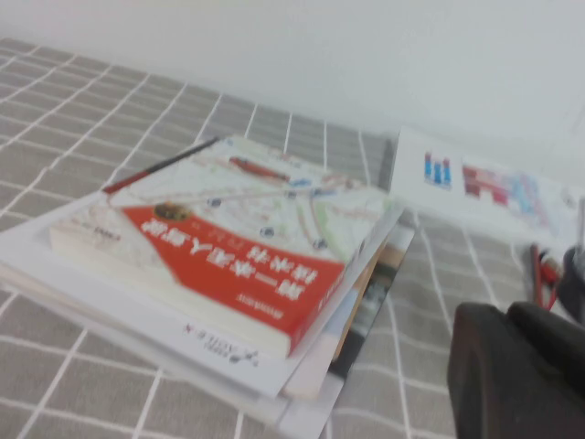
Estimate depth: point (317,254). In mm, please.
Point (317,254) sits about 394 mm away.
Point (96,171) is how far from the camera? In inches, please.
Somewhere near 19.6 in.
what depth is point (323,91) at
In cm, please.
I'd estimate 75.6 cm.
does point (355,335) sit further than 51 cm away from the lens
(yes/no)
No
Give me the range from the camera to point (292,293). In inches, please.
13.7 in, roughly.
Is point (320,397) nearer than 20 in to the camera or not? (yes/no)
Yes
